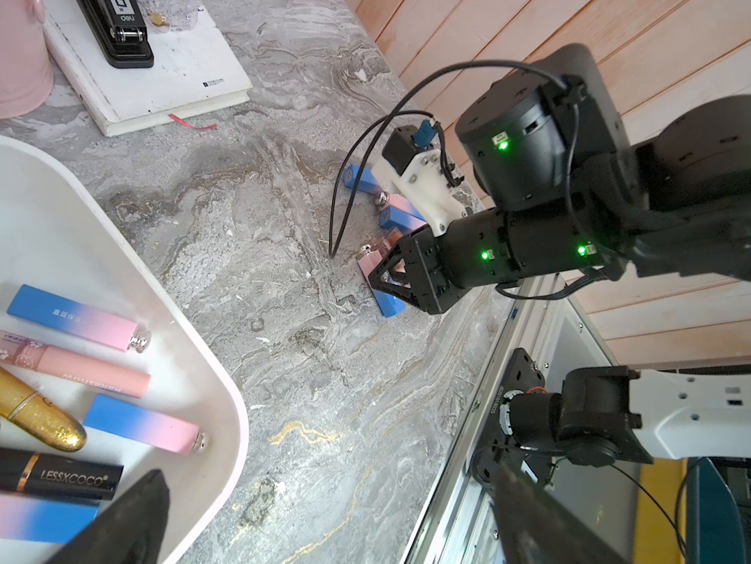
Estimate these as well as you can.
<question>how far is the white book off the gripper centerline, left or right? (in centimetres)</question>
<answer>Looks like 12.4 cm left.</answer>
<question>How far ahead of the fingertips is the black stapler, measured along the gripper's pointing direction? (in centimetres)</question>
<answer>Something like 24.5 cm.</answer>
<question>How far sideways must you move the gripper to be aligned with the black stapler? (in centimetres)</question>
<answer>Approximately 16.3 cm left.</answer>
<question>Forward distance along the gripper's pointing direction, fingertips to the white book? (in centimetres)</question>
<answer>Roughly 29.6 cm ahead of the tips.</answer>
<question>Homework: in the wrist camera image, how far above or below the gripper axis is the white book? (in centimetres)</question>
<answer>Go 11.3 cm up.</answer>
